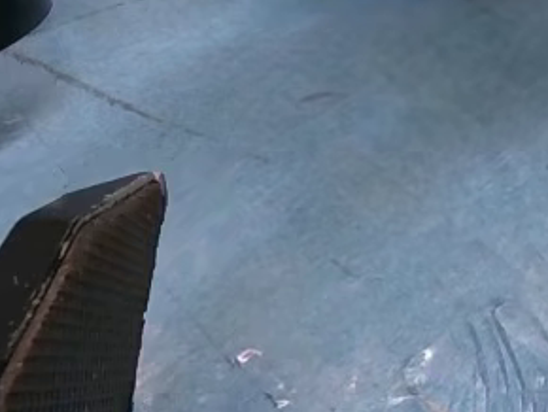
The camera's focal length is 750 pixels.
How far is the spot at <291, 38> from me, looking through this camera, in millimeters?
about 181 mm
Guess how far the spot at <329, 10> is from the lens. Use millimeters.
about 187 mm
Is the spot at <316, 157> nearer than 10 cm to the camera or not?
no
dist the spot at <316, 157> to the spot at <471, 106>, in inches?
about 1.5 in
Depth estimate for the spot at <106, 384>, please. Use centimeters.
about 8.8 cm
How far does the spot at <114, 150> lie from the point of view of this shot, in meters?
about 0.162 m
